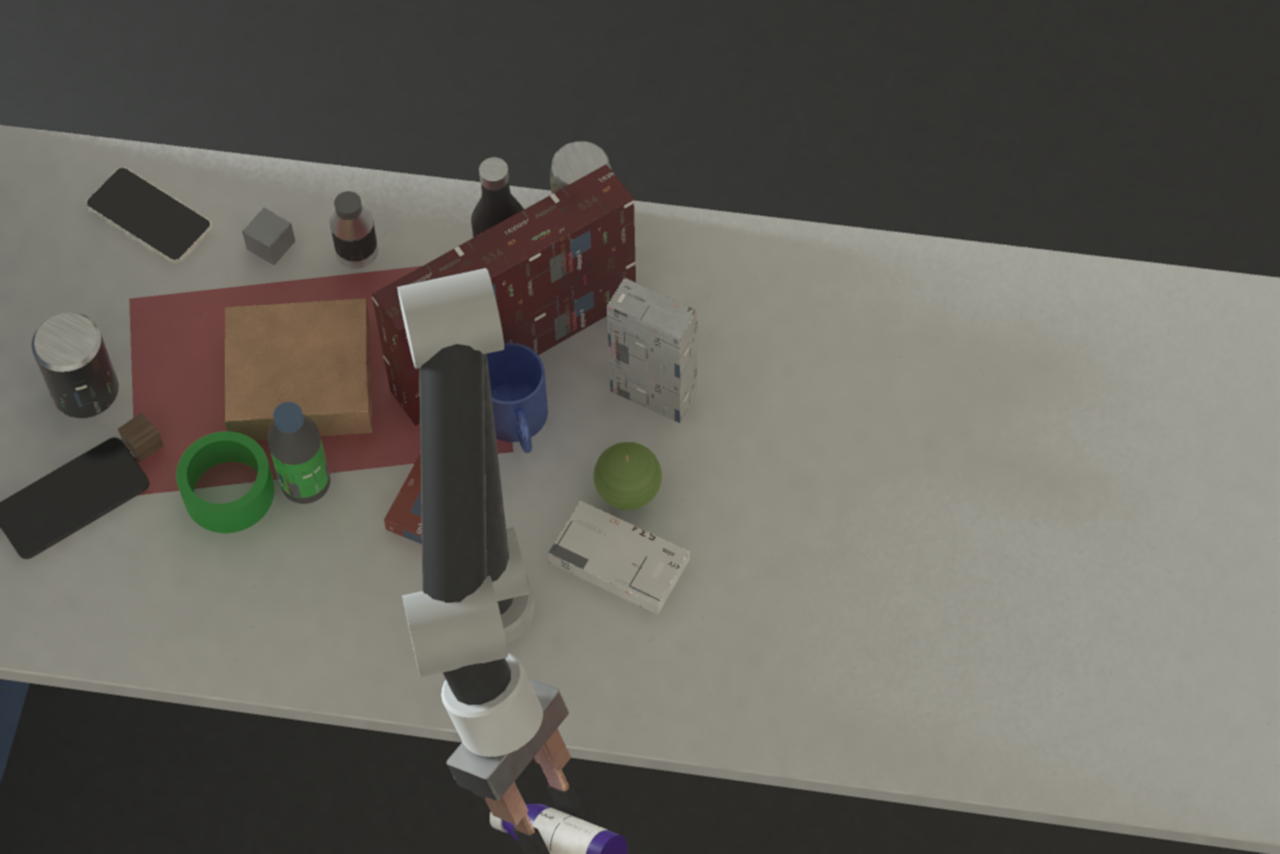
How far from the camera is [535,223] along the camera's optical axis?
2724 mm

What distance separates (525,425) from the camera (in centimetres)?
275.4

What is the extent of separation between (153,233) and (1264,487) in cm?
126.7

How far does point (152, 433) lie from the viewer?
2.800 meters

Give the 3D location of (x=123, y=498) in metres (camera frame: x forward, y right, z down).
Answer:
(2.789, -0.554, 0.077)

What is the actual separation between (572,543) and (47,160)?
31.58 inches

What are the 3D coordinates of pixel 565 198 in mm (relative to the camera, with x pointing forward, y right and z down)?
(2739, -78, -241)

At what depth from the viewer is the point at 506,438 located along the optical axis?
2820 millimetres

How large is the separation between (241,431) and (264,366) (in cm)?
7.5

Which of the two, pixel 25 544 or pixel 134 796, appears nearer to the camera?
pixel 25 544

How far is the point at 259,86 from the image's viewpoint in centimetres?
414.7

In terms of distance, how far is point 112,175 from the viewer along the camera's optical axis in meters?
2.996

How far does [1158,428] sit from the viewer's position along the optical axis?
111.27 inches

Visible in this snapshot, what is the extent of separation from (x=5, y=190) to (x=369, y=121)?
3.846ft

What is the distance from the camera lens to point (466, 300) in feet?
7.032

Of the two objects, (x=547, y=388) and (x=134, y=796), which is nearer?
(x=547, y=388)

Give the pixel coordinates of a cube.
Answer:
(140, 437)

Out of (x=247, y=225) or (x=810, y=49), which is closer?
(x=247, y=225)
